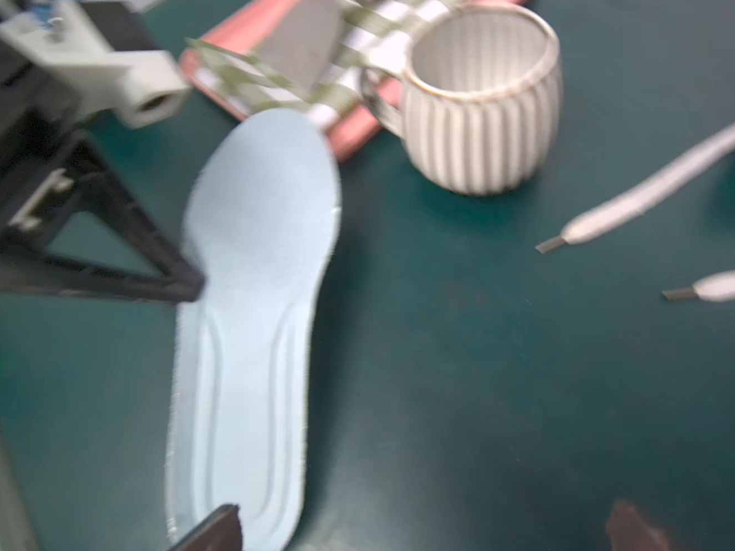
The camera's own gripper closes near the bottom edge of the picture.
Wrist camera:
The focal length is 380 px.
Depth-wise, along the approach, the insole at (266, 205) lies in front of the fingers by 17.2 centimeters.
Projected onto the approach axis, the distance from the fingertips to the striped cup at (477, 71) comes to 23.2 centimeters.
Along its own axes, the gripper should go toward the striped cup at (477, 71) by 4.0 centimeters to the right and 11.2 centimeters up.
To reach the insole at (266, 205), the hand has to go left.
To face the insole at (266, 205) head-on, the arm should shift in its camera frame up.
